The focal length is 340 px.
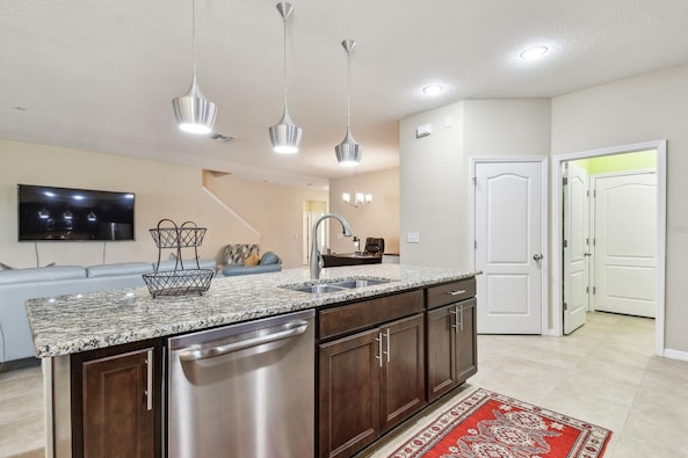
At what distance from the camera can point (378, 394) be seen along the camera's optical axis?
5.84ft

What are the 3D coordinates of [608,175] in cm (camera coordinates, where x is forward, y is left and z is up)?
(491, -380, 77)

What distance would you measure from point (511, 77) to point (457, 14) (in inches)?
50.9

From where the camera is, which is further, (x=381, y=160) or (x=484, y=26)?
(x=381, y=160)

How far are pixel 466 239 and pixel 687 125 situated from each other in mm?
2156

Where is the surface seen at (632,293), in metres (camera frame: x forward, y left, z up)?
(4.78, -4.03, -0.91)

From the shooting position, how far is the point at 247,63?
9.83 feet

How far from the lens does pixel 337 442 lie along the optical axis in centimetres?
159

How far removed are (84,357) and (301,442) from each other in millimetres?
932

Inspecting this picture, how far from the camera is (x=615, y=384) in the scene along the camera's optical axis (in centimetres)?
263

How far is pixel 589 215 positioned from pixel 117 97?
646 cm

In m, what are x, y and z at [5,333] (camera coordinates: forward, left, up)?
(2.67, 2.74, -0.84)

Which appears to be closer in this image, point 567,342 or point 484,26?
point 484,26

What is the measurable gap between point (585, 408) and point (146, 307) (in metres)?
2.71

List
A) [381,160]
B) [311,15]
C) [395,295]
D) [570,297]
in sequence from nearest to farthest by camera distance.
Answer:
1. [395,295]
2. [311,15]
3. [570,297]
4. [381,160]

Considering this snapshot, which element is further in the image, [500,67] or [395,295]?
[500,67]

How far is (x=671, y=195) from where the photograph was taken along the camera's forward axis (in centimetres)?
319

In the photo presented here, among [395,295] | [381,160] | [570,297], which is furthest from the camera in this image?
[381,160]

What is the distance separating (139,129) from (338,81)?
10.7ft

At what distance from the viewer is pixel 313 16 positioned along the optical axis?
2.35 meters

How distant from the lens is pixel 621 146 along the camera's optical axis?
3.44 metres

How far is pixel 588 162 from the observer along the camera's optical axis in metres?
5.02

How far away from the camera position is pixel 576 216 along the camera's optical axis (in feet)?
13.4
